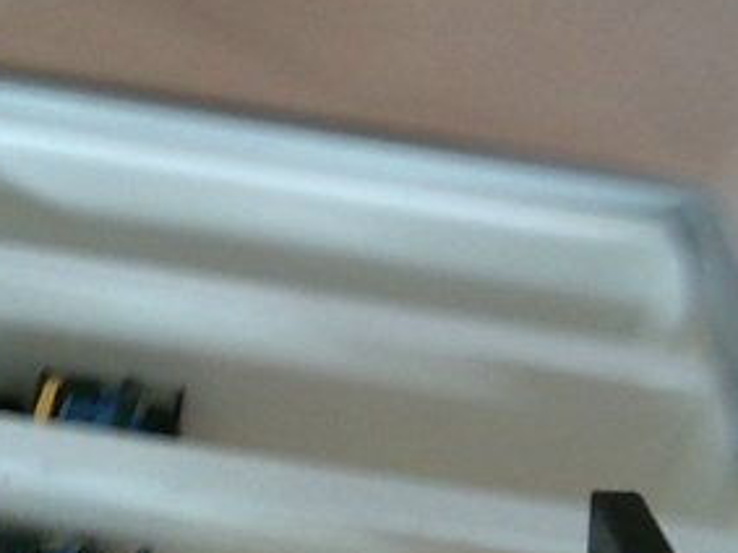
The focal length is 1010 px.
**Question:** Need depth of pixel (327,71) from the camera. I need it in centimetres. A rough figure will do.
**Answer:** 32 centimetres

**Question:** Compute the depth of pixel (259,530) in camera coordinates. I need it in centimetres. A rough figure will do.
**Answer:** 22 centimetres

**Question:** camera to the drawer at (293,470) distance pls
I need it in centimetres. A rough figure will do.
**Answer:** 22 centimetres

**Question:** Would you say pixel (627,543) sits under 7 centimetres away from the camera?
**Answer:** no

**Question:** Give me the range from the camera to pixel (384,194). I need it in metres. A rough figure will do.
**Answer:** 0.33 metres

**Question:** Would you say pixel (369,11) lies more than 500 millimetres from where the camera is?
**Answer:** no

